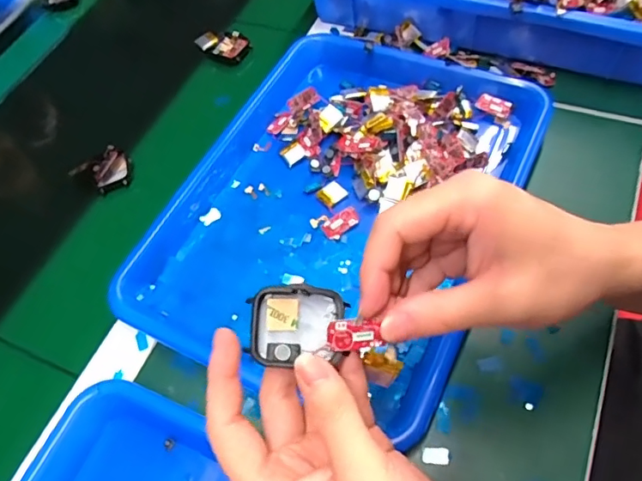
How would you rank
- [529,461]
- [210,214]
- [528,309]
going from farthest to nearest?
[210,214] > [529,461] > [528,309]

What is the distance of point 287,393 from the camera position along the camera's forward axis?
0.244m

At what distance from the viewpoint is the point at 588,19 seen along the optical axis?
0.410 meters

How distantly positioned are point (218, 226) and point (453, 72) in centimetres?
25.1

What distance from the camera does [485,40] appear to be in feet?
1.580

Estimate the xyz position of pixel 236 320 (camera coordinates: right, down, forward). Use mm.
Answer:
(-63, 60, 374)

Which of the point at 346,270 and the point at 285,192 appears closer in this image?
the point at 346,270

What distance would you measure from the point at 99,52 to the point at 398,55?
4.292 feet

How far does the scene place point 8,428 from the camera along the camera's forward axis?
1.919 feet

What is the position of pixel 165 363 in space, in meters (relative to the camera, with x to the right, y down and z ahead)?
(-0.117, 0.092, 0.374)

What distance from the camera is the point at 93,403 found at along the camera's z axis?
33.2cm

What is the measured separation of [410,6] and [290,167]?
0.200m

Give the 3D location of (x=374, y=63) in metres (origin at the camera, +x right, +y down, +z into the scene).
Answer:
(0.052, -0.171, 0.482)

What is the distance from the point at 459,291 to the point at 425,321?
2.1 centimetres

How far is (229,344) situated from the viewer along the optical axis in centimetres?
23.1

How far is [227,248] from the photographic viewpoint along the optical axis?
407 mm

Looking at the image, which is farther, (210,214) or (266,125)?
(266,125)

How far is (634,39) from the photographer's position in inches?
15.78

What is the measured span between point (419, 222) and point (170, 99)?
1555mm

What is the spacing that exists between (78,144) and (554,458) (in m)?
1.193

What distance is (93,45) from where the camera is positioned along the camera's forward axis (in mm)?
1469

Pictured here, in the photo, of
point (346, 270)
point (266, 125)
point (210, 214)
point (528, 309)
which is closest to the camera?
point (528, 309)

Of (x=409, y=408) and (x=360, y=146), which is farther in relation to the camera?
(x=360, y=146)
